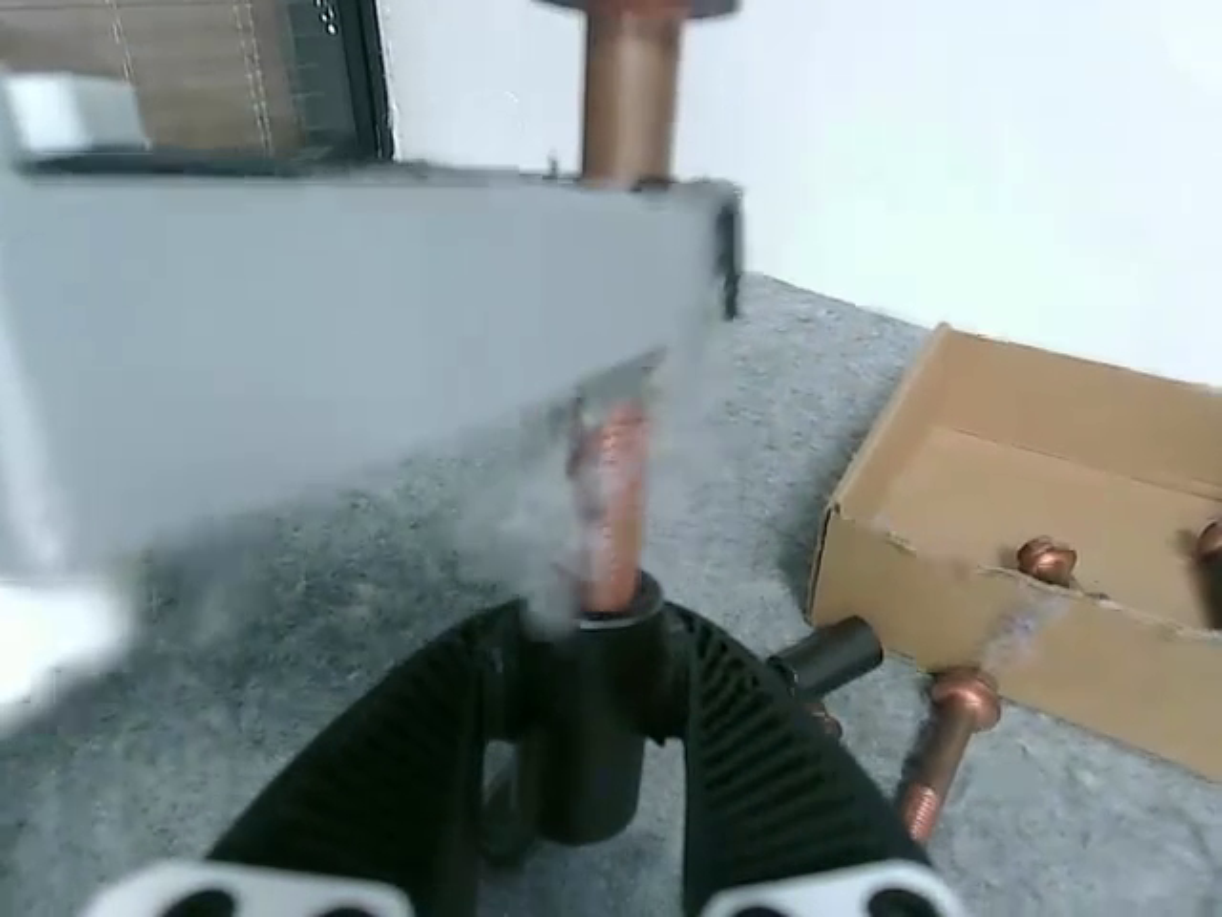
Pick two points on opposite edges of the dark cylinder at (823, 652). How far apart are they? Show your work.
Actual span ~ 1.7 cm
Endpoints: (813, 634), (841, 684)
Apparent span = sqrt((841 - 813)**2 + (684 - 634)**2) = 57 px
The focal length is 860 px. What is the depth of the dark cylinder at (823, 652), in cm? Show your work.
Depth = focal length * actual span / apparent span = 860 * 1.7 / 57 = 25.6 cm
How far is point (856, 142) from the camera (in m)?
0.48
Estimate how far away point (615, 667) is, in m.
0.11
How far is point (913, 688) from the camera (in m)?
0.27
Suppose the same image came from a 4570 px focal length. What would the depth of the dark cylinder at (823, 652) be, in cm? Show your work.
Depth = focal length * actual span / apparent span = 4570 * 1.7 / 57 = 136.3 cm
